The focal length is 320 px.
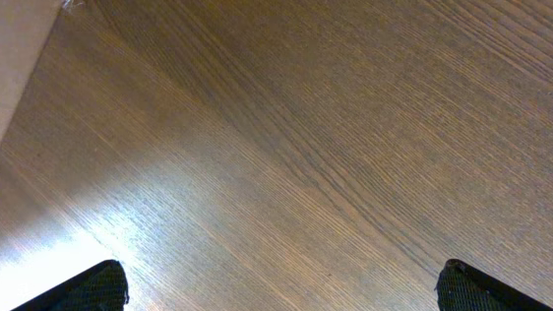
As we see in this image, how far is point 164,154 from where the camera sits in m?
0.32

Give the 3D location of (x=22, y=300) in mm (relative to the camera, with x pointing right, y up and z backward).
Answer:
(-314, -180, -398)

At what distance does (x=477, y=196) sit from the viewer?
24.2cm

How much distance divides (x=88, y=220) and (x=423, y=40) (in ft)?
1.23

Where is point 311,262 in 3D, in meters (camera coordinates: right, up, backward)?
(0.032, -0.097, -0.286)

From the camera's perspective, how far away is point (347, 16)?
0.26m

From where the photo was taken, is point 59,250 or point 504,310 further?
point 59,250

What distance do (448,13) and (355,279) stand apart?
0.743 ft

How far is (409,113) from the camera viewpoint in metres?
0.25

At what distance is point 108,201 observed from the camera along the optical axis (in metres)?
0.34

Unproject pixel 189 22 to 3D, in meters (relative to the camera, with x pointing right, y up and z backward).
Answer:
(-0.079, 0.121, -0.294)

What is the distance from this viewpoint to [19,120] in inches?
14.34

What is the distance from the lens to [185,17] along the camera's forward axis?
294 mm

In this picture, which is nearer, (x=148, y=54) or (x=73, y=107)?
(x=148, y=54)

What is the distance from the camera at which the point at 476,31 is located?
9.08 inches

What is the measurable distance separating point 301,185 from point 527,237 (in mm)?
181

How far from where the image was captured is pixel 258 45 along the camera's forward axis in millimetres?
278

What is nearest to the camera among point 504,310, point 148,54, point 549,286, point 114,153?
point 504,310

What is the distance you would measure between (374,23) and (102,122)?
0.28 m

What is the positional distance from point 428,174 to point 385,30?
119mm

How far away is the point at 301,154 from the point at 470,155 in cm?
13.3

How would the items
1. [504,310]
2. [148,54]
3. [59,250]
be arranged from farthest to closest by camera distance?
1. [59,250]
2. [148,54]
3. [504,310]
